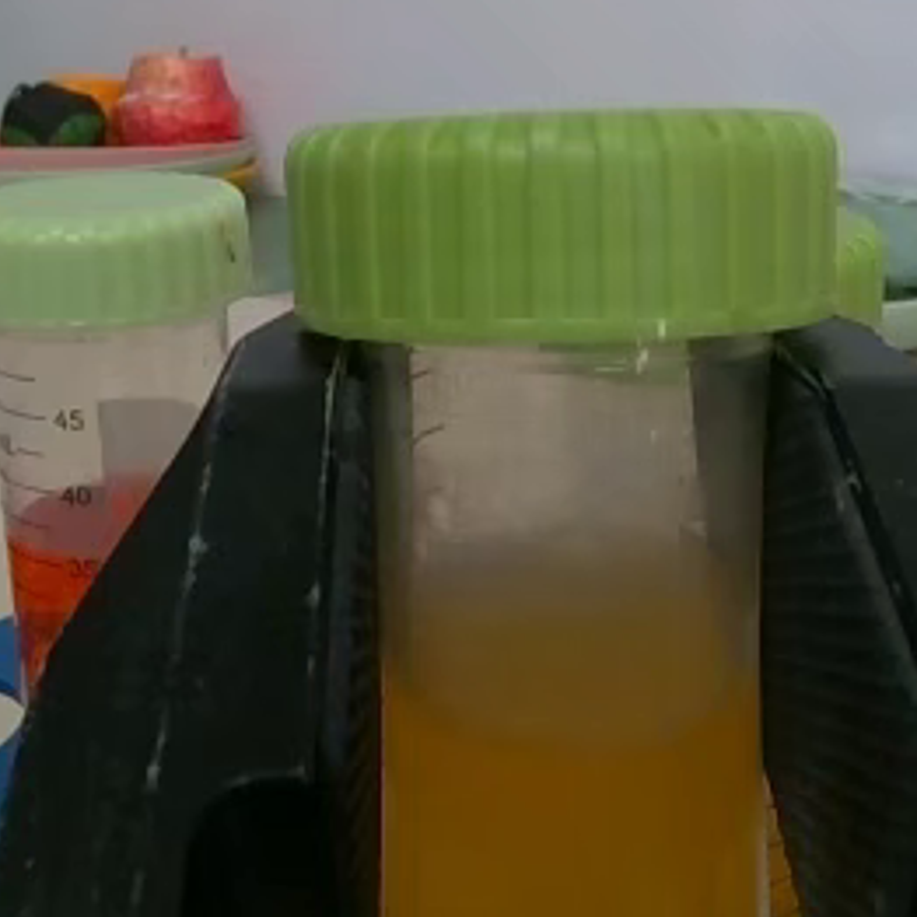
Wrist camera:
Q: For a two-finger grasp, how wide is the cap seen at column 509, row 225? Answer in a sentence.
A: The real-world width of the cap seen at column 509, row 225 is close to 1.2 centimetres.
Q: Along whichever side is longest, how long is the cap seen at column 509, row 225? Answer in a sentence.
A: The true length of the cap seen at column 509, row 225, not its pixel size, is 3.1 centimetres.
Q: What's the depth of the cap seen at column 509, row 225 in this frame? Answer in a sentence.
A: From where the picture was taken, the cap seen at column 509, row 225 is about 7.4 centimetres away.
